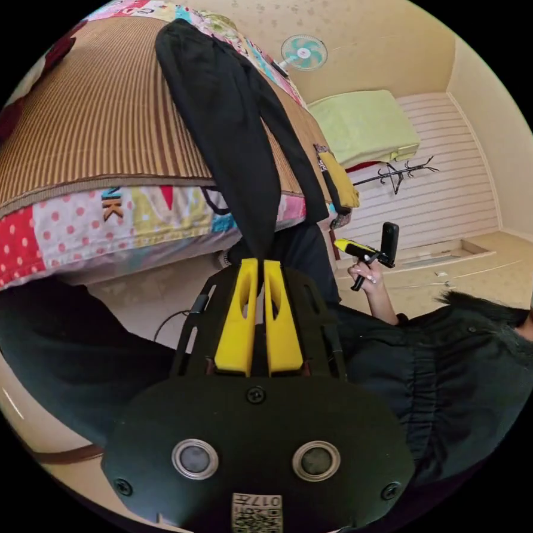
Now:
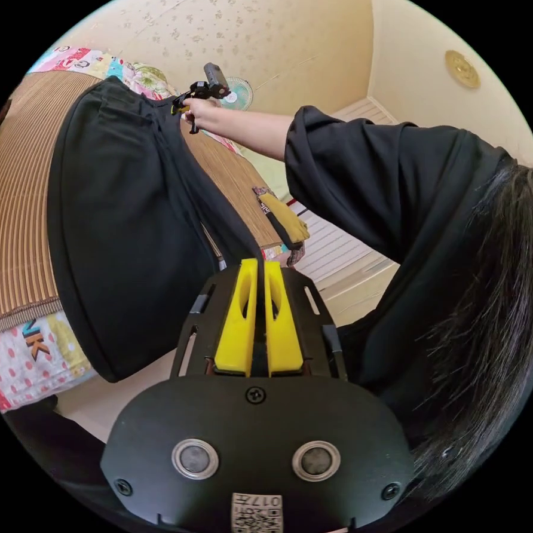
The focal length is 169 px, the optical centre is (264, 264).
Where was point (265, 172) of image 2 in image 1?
[328, 132]
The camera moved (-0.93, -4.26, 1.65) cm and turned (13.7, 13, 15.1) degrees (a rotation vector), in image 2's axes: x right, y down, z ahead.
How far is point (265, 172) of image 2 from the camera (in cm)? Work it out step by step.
Match in image 1: (328, 132)
Lens distortion: too large to triangulate
Estimated depth ~ 171.0 cm
